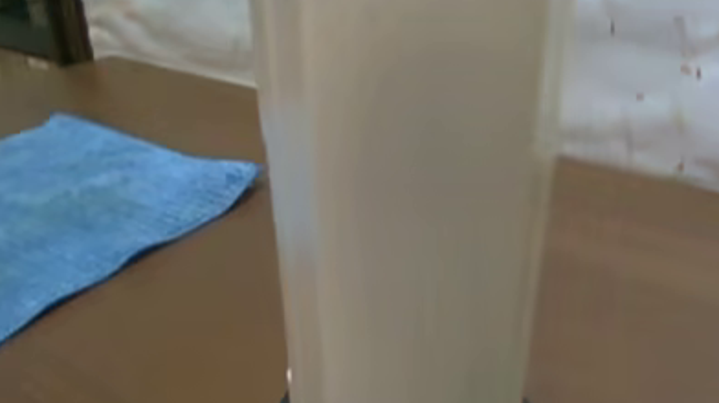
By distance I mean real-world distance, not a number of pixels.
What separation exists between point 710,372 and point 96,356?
319 mm

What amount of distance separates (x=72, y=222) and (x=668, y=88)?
45.6 centimetres

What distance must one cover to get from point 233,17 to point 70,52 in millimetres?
374

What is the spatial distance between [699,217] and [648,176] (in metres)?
0.065

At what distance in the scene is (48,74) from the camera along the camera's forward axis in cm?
81.0

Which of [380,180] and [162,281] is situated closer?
[380,180]

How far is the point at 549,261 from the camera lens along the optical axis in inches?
14.86

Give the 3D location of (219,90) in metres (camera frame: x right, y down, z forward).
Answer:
(-0.163, -0.130, 0.714)

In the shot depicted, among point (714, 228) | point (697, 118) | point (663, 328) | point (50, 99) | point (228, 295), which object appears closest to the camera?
point (663, 328)

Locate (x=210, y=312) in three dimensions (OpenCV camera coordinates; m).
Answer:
(-0.087, 0.065, 0.357)

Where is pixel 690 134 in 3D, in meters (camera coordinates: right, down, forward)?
(0.253, -0.051, 0.441)

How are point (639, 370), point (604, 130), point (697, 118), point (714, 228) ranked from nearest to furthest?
point (639, 370)
point (714, 228)
point (697, 118)
point (604, 130)

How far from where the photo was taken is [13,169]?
0.542m

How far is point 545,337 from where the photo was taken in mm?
318

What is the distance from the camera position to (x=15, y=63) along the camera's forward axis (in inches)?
44.44

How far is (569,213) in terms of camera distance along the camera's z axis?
1.402ft

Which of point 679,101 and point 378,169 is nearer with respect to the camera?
point 378,169

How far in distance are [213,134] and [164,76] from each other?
0.230 meters

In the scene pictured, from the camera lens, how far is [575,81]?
481 millimetres

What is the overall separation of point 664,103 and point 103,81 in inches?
25.57

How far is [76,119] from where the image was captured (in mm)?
630

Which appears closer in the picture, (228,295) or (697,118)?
(228,295)

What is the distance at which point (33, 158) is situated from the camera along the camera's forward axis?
1.837 ft
